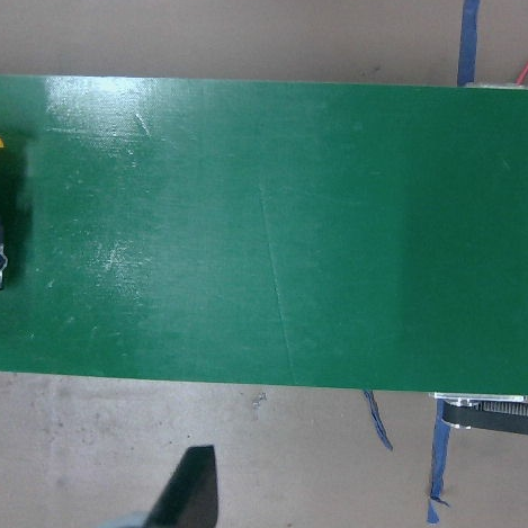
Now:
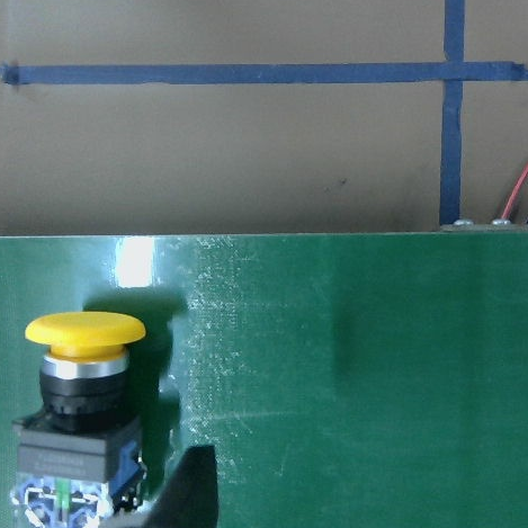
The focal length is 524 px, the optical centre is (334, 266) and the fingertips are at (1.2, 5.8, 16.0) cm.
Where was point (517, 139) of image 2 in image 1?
[523, 38]
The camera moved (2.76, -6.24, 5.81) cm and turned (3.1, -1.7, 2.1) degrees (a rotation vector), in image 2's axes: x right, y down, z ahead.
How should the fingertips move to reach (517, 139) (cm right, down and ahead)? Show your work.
Match in image 1: (523, 38)
Lens distortion: small
Without the rotation = (523, 38) rotated by (-3.1, 1.7, -2.1) degrees = (528, 62)
Shift in y = 62 - 139 = -77 px
Pixels from centre = 62 - 266 = -204 px
Depth = (focal length · move down - pixels from centre · move ahead) / shift = (524 · (-6.24) - (-204) · 5.81) / (-77) = (-3269.76 - (-1185.24)) / (-77) = -2084.52 / (-77) = 27.1 cm
Right of the camera = (x - centre x) · depth / focal length = (517 - 334) · 27.1 / 524 = 9.5 cm
Down from the camera = (y - centre y) · depth / focal length = (139 - 266) · 27.1 / 524 = -6.6 cm
From the fingertips = (right, down, depth) - fingertips = (9.5, -6.6, 27.1) - (1.2, 5.8, 16.0) = (8.3, -12.4, 11.1) cm
Would the fingertips close on that exact spot? no
